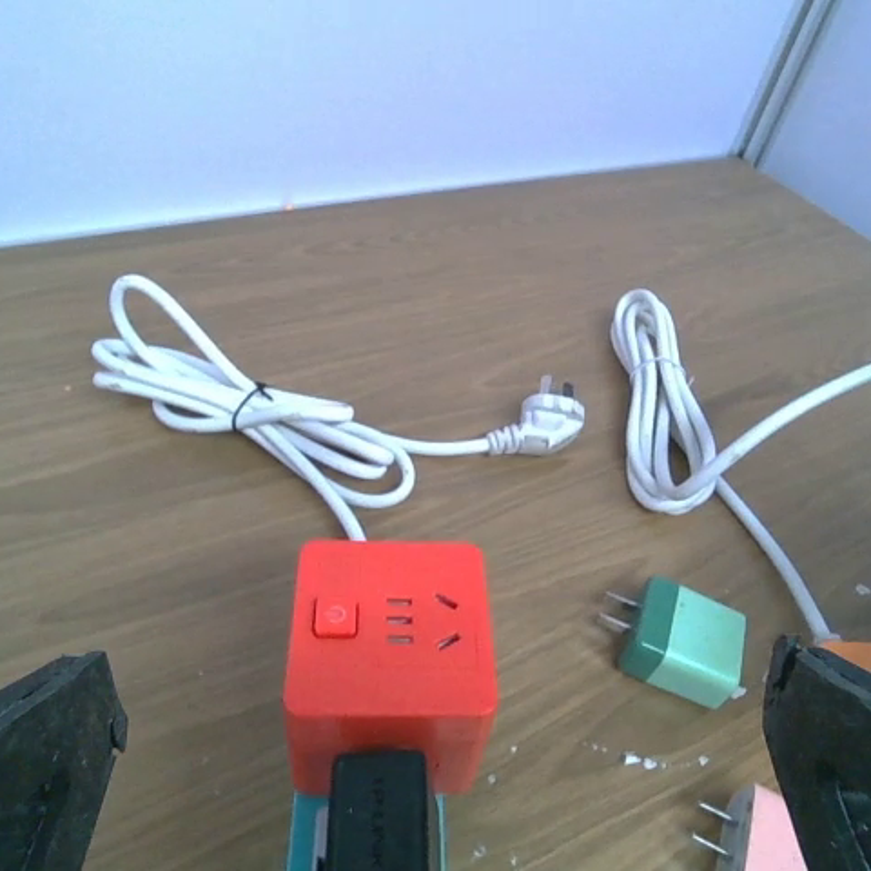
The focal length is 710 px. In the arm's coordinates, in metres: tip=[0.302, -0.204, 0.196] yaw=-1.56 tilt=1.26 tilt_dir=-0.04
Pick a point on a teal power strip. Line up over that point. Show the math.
Teal power strip: at (307, 817)
Where the gripper would land: below the picture
Gap right in the picture ≈ -0.019 m
Gap up in the picture ≈ 0.035 m
Picture right, in the arm's axes = (cos(yaw), sin(yaw)) = (cos(-1.56), sin(-1.56)) = (0.011, -1.000)
Picture up, in the arm's axes = (-sin(yaw), cos(yaw)) = (1.000, 0.011)
Move = gap right * picture right + gap up * picture up = -0.019 * (0.011, -1.000) + 0.035 * (1.000, 0.011) = (0.035, 0.019) m
Goal = tip + move = (0.302, -0.204) + (0.035, 0.019) = (0.337, -0.185) m
Length of the move = sqrt(0.035^2 + 0.019^2) = 0.040 m
Lined up already (within 0.02 m)? 0.040 >= 0.02, so no
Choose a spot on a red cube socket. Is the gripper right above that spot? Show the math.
Red cube socket: at (392, 661)
Where the gripper would land: below the picture
Gap right in the picture ≈ 0.002 m
Gap up in the picture ≈ 0.058 m
Picture right, in the arm's axes = (cos(yaw), sin(yaw)) = (cos(-1.56), sin(-1.56)) = (0.011, -1.000)
Picture up, in the arm's axes = (-sin(yaw), cos(yaw)) = (1.000, 0.011)
Move = gap right * picture right + gap up * picture up = 0.002 * (0.011, -1.000) + 0.058 * (1.000, 0.011) = (0.058, -0.001) m
Goal = tip + move = (0.302, -0.204) + (0.058, -0.001) = (0.360, -0.205) m
Length of the move = sqrt(0.058^2 + (-0.001)^2) = 0.058 m
Lined up (within 0.02 m)? 0.058 >= 0.02, so no
